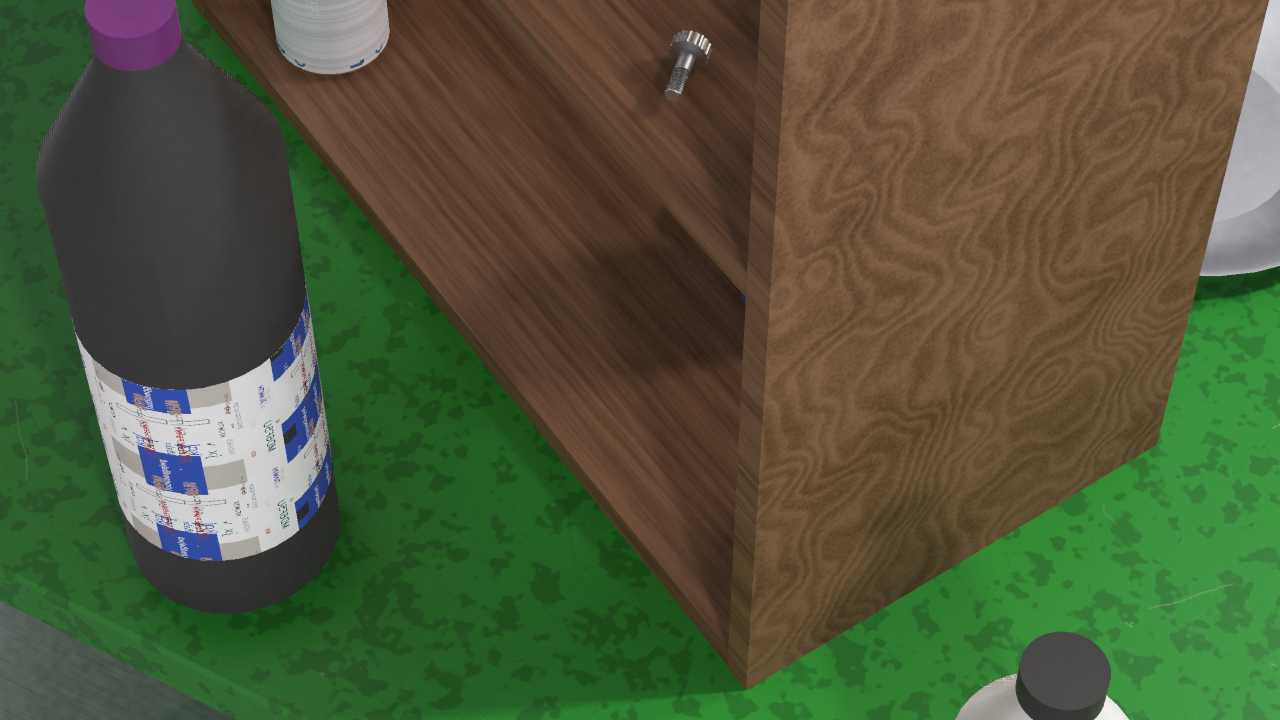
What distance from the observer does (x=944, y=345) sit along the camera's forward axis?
1.042 metres

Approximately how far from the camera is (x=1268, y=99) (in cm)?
133.6

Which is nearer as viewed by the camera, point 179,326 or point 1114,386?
point 179,326

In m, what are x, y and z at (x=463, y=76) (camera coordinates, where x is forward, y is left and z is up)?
(1.332, 0.082, 0.132)

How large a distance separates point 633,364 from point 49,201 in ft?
1.038

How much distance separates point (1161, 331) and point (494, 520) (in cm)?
28.7

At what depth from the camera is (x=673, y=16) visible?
1.023 m

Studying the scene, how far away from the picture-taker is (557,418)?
121.4cm

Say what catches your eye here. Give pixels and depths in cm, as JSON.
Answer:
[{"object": "bottle", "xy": [191, 314], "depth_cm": 101.2}]

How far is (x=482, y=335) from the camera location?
1.240m

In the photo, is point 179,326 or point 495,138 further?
point 495,138

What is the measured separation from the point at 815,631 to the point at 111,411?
0.294m

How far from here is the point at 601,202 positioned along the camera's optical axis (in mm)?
1286

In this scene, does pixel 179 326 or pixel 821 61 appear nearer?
pixel 821 61

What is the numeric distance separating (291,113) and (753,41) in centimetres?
36.7

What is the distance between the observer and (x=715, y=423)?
3.977 ft

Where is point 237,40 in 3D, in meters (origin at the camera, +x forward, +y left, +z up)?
(1.345, 0.190, 0.151)

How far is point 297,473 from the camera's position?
112.0 centimetres
